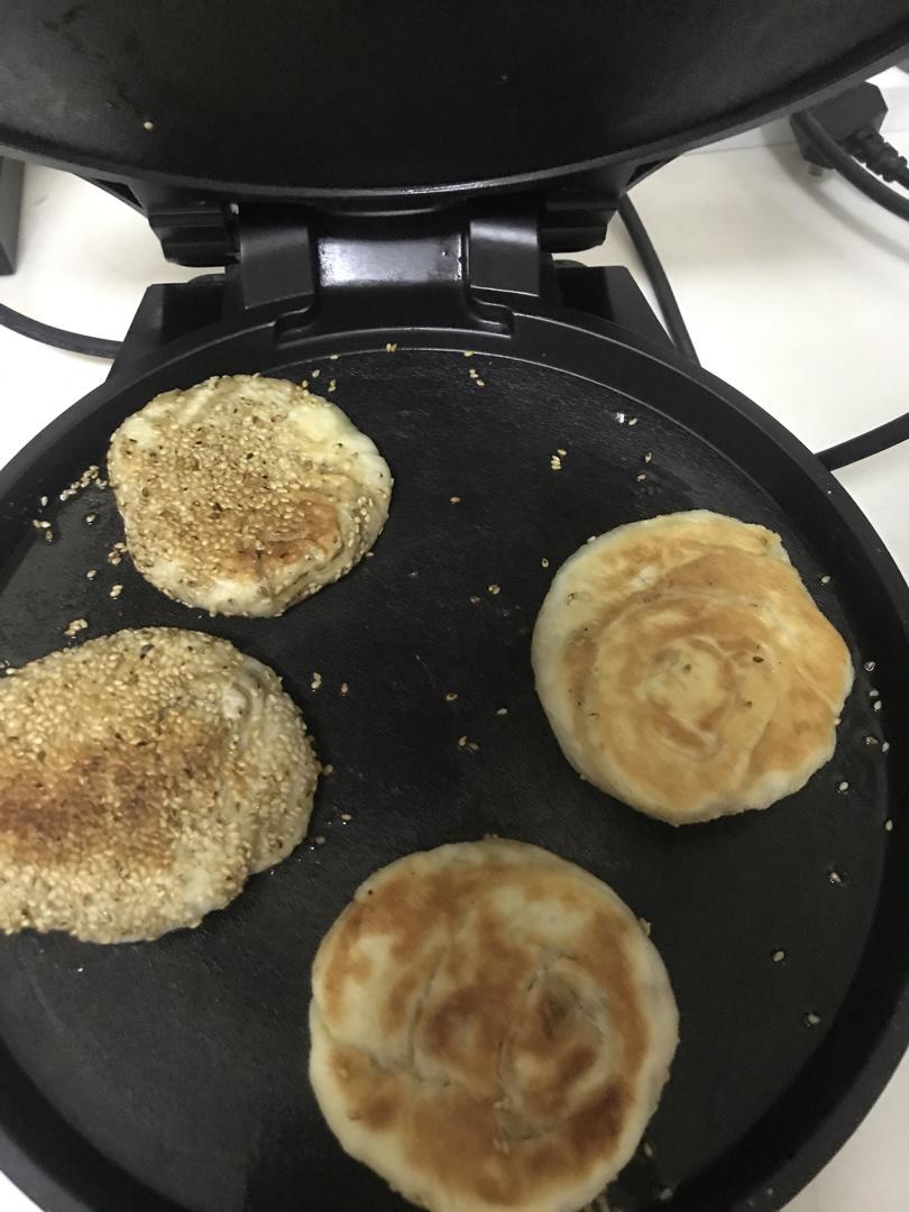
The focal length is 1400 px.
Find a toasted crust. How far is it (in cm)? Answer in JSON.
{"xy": [688, 668], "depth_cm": 43.1}
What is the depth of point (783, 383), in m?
0.56
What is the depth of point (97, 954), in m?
0.41
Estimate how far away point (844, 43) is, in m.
0.41
